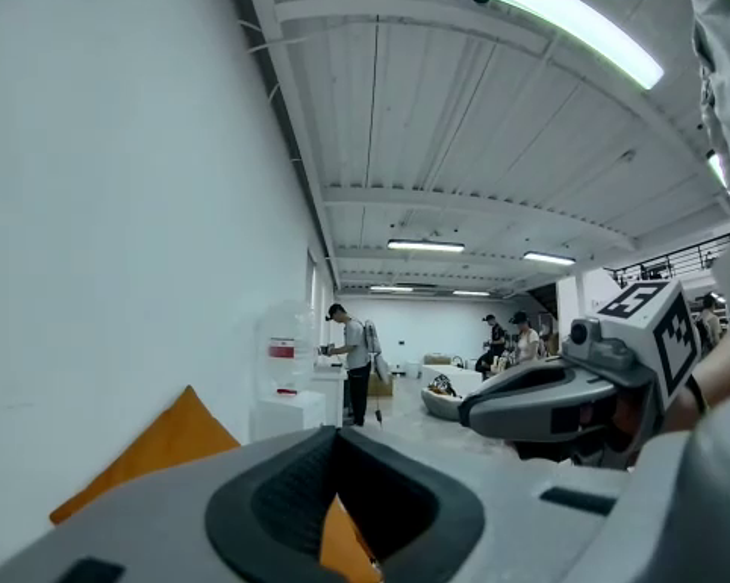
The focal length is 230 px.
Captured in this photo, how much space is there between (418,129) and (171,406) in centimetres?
256.0

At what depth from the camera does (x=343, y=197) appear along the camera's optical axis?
9.009 feet

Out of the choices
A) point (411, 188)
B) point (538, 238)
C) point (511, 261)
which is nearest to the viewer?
point (411, 188)

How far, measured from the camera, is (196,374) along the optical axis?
0.67m

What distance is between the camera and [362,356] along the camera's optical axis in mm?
2805

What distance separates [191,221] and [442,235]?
410.4cm

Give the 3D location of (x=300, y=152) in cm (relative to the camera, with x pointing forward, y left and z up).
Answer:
(186.5, 54.8, 127.6)

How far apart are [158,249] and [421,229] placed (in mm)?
3929

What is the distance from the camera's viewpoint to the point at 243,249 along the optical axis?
1110 mm

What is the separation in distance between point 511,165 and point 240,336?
3064mm

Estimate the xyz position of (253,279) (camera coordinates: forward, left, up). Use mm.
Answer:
(1251, 655, 82)

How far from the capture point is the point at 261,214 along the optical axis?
4.440ft

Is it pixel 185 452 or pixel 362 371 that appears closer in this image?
pixel 185 452

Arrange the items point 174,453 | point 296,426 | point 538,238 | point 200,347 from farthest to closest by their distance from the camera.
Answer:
point 538,238, point 296,426, point 200,347, point 174,453

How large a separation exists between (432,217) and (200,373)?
3.65m

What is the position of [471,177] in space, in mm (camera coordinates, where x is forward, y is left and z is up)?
(2538, -1288, 1367)

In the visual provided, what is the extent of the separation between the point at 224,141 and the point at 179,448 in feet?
4.06

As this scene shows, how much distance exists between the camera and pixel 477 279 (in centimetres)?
537.0

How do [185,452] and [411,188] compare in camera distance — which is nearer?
[185,452]

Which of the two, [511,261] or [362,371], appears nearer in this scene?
[362,371]

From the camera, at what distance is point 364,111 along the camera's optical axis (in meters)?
1.69

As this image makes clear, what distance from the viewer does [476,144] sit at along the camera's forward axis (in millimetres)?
2017

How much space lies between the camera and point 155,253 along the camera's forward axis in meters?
0.51
